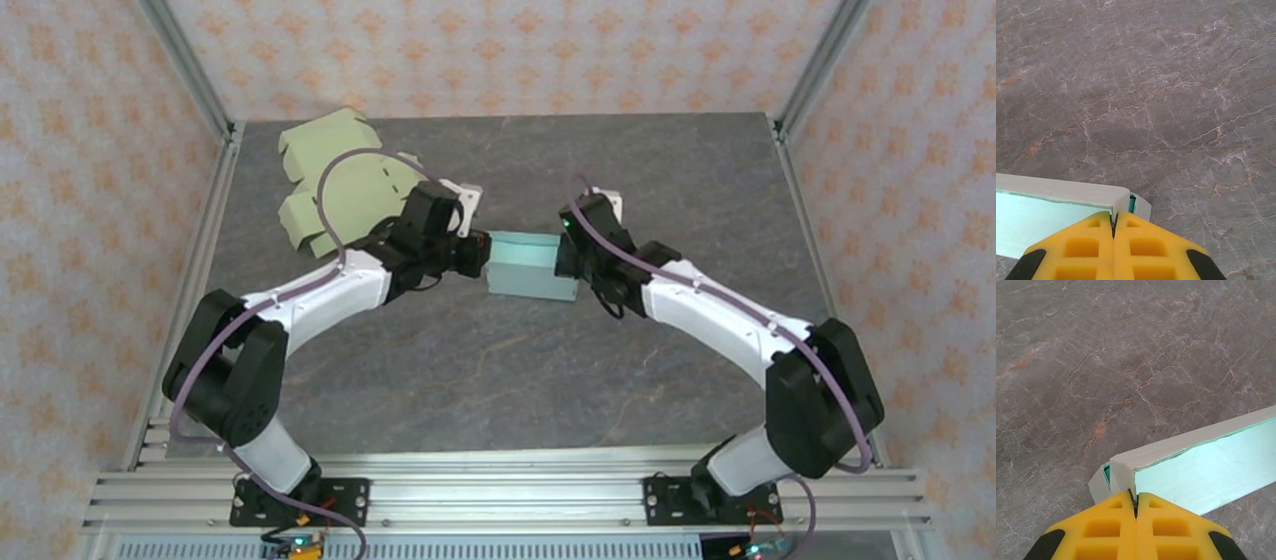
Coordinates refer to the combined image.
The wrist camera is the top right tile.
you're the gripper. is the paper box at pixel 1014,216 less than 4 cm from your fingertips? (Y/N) N.
